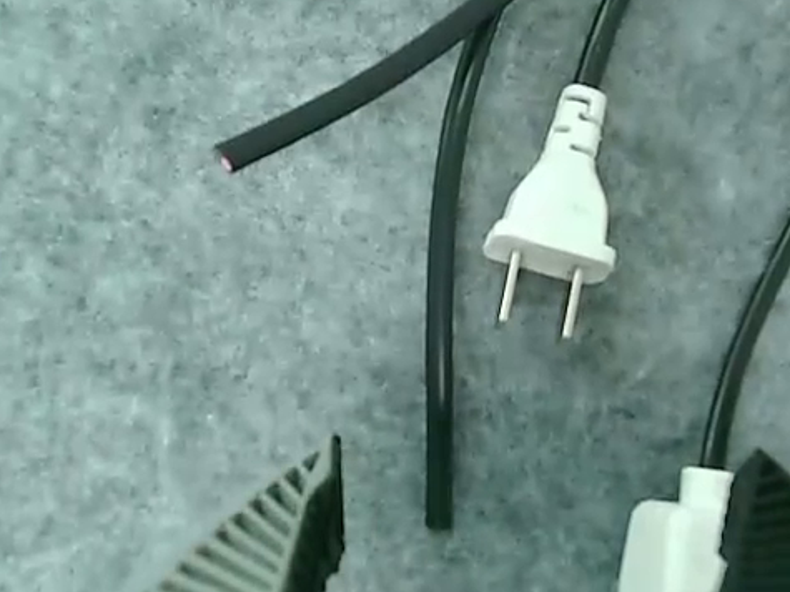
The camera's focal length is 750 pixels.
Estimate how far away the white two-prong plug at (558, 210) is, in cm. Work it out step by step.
Real span ≈ 1.8 cm
Opposite edges: (516, 188), (606, 235)
Span in the image = √((606 − 516)² + (235 − 188)²) = 102 px
Distance = focal length × real span / span in the image = 750 × 1.8 / 102 = 13.2 cm
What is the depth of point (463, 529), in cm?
14.9
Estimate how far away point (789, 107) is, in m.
0.150
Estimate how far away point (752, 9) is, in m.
0.148
